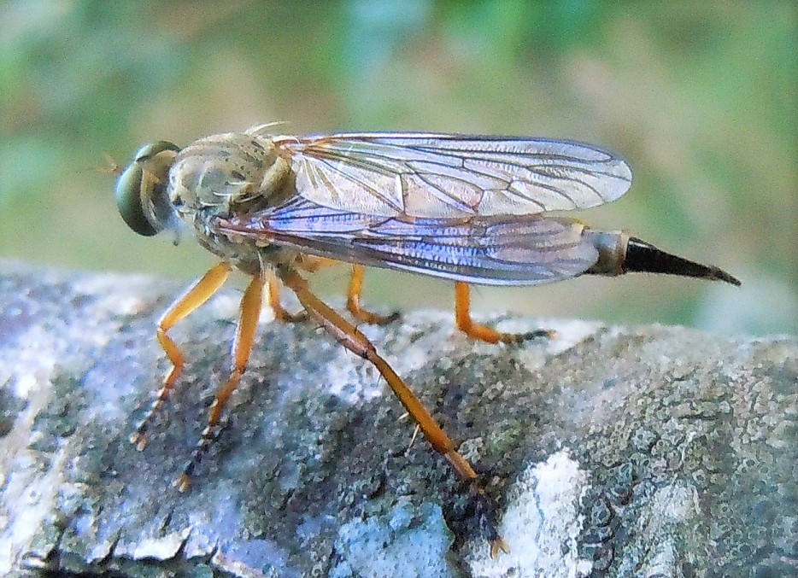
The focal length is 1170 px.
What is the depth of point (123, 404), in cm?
3.3
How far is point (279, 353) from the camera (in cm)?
3.4
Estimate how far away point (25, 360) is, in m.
0.03
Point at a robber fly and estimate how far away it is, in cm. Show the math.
Pixel: (380, 228)
Endpoints: (137, 232), (735, 279)
Size in pixels = √((735 - 137)² + (279 - 232)²) = 600 px
Real size ≈ 1.9 cm
Distance from the camera = focal length · real size / size in pixels = 1170 · 1.9 / 600 = 3.7 cm
